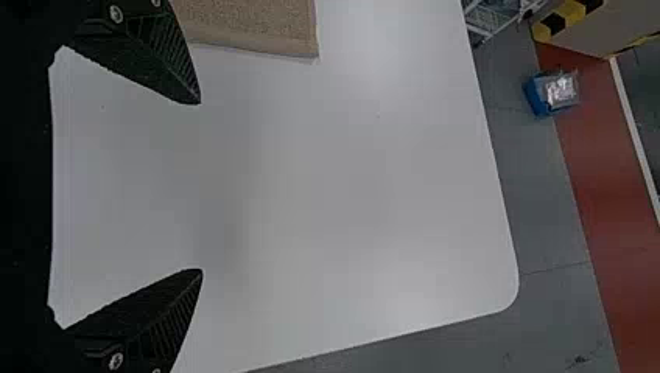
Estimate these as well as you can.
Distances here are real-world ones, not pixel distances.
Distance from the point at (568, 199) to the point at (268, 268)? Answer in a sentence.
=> That's roughly 2.01 m.
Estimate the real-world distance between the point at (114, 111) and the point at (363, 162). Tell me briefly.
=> Around 0.20 m, point to point.
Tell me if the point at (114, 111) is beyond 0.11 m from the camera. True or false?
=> True.
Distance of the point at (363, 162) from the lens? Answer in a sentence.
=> It's roughly 0.32 m from the lens.
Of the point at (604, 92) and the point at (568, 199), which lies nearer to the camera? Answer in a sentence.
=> The point at (568, 199) is closer to the camera.
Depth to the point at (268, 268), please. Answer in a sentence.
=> It's roughly 0.26 m from the lens.
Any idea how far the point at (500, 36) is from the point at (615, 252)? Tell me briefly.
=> ~1.37 m
